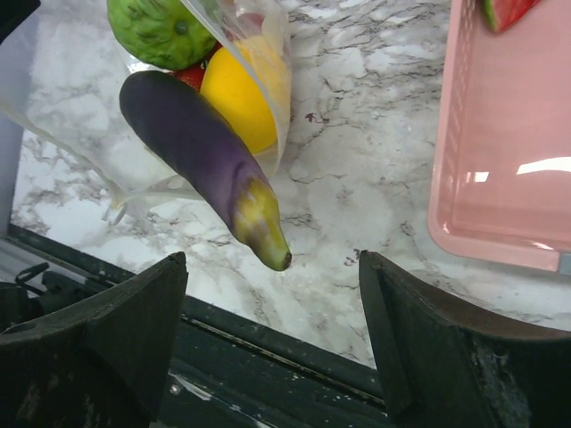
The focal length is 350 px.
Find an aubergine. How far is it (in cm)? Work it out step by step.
Location: (175, 120)
Edge pixels: (193, 186), (240, 140)
Size in pixels = √((240 - 193)² + (186 - 140)²) = 66 px
Actual size ≈ 3.5 cm
Depth = focal length × actual size / size in pixels = 350 × 3.5 / 66 = 18.6 cm
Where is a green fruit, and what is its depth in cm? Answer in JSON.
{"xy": [159, 31], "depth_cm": 22.7}
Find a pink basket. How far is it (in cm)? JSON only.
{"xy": [500, 207], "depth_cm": 25.7}
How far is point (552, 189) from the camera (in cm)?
24.3
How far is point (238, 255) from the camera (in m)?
0.366
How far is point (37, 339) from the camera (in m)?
0.063
